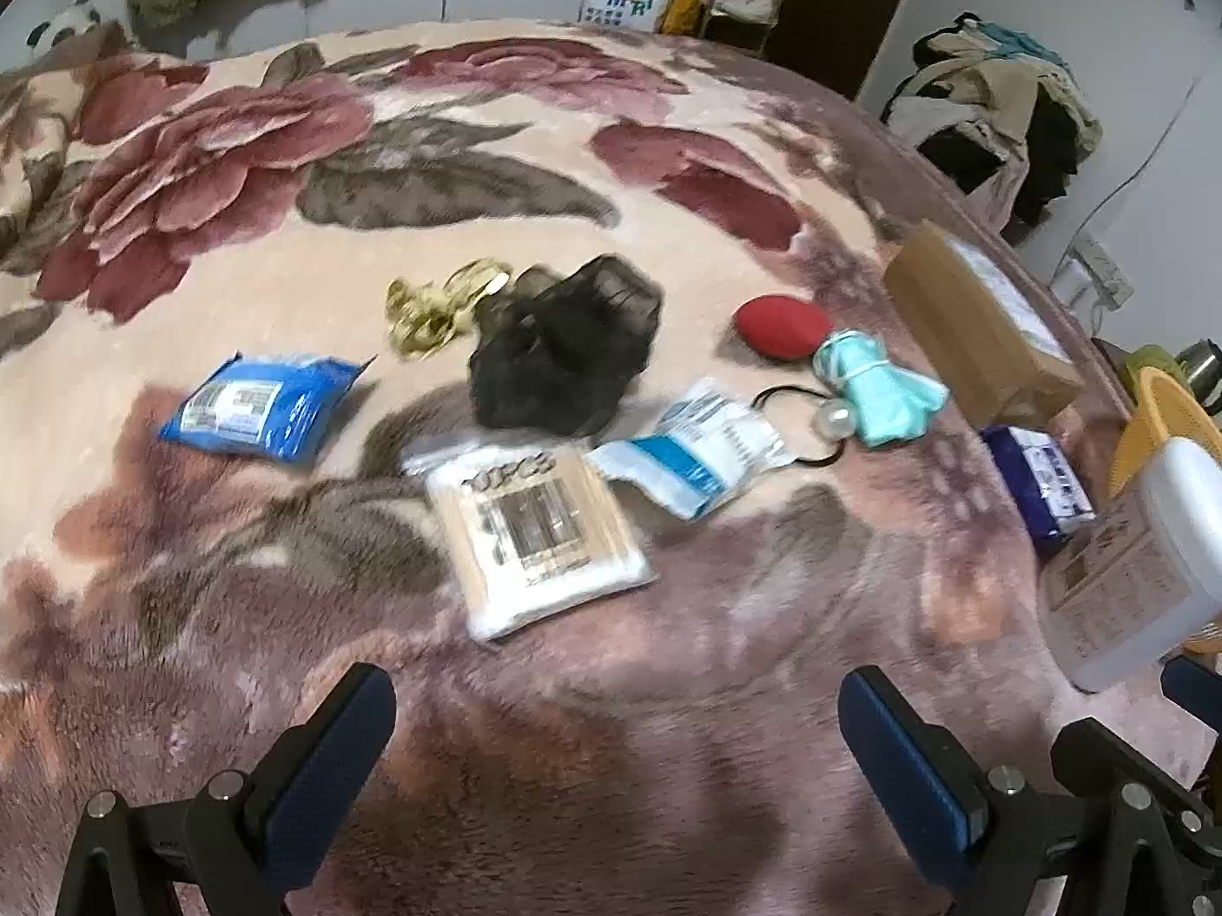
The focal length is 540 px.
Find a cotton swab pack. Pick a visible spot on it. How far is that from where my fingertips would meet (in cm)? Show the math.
Where the fingertips would meet: pixel (622, 658), depth ≈ 13.1 cm
Cotton swab pack: pixel (537, 537), depth ≈ 20.3 cm
Ahead = object depth - fingertip depth = 20.3 - 13.1 = 7.2 cm
Right of the fingertips ≈ -3.3 cm
Down from the fingertips ≈ -2.7 cm
Distance = √(ahead² + right² + down²) = √(7.2² + (-3.3)² + (-2.7)²) = 8.4 cm
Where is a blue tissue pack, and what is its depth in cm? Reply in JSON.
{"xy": [264, 408], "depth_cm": 19.6}
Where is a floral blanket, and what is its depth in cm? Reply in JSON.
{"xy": [537, 807], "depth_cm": 17.5}
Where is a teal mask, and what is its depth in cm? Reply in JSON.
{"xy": [881, 392], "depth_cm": 26.8}
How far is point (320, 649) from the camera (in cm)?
18.5
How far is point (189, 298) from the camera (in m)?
0.278
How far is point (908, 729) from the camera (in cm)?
8.1
